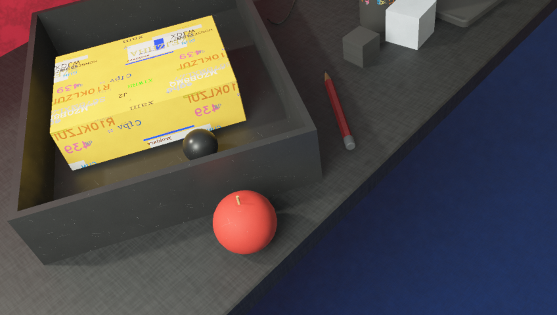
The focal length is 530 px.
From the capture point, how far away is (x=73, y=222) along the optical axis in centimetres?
51.2

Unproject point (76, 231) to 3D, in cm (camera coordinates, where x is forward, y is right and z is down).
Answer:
(52.1, -19.8, 7.2)

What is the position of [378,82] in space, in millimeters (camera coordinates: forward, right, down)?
(669, 125, -95)

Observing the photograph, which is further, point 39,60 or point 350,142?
point 39,60

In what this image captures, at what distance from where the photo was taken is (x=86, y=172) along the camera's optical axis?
0.623 m

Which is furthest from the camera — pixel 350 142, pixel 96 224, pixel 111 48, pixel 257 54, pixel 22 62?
pixel 22 62

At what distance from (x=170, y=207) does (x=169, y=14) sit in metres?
0.394

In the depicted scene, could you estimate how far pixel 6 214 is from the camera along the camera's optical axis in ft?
1.962

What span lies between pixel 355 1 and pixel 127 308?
1.818ft

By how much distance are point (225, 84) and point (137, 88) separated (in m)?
0.105

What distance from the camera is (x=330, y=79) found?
0.670m

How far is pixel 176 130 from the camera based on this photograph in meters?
0.624

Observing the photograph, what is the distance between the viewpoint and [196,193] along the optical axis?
0.531m

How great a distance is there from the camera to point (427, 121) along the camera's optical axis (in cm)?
61.3

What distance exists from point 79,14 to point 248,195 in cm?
45.6

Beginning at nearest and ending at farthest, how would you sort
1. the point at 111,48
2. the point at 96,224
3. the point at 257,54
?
the point at 96,224
the point at 111,48
the point at 257,54

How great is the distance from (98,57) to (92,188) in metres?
0.181

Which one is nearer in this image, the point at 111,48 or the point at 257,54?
the point at 111,48

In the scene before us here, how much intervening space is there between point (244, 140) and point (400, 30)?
26.1 centimetres

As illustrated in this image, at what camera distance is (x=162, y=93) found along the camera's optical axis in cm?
60.3

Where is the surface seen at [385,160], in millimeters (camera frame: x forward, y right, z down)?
(579, 117, 3)

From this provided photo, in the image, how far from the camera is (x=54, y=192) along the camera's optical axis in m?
0.608

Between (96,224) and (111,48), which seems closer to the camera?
(96,224)
